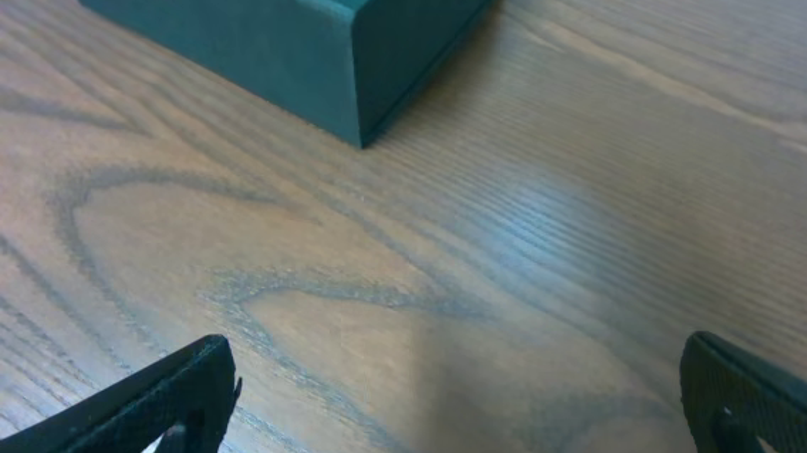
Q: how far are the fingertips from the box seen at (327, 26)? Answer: 14.3 cm, roughly.
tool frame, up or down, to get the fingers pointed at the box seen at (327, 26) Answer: Move up.
